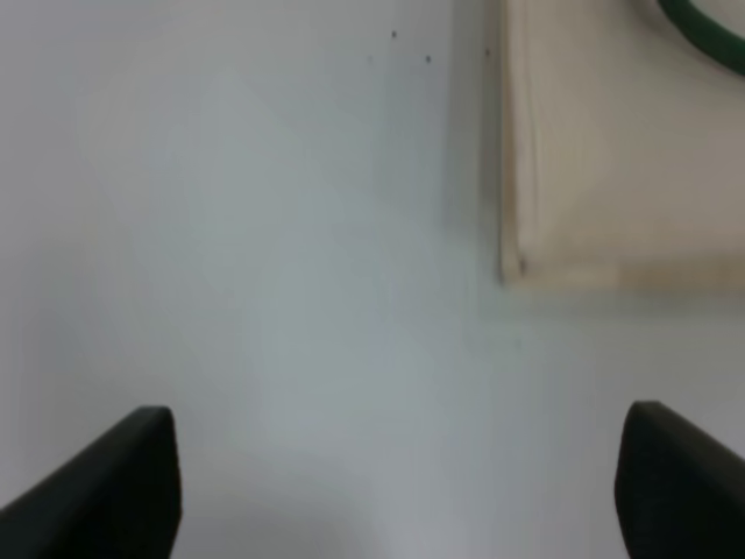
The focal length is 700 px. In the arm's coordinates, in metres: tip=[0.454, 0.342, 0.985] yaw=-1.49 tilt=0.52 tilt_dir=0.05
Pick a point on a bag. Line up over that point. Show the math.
Bag: at (616, 151)
Where the gripper would land: (377, 396)
Error right in the image ≈ 0.115 m
Error up in the image ≈ 0.117 m
Image right, in the arm's axes = (cos(yaw), sin(yaw)) = (cos(-1.49), sin(-1.49)) = (0.081, -0.997)
Image up, in the arm's axes = (-sin(yaw), cos(yaw)) = (0.997, 0.081)
Move = error right × image right + error up × image up = 0.115 × (0.081, -0.997) + 0.117 × (0.997, 0.081) = (0.126, -0.105) m
Target = tip + move = (0.454, 0.342) + (0.126, -0.105) = (0.580, 0.237) m
Length of the move = √(0.126² + (-0.105)²) = 0.164 m
Lined up to begin with (within 0.02 m)? 0.164 ≥ 0.02, so no
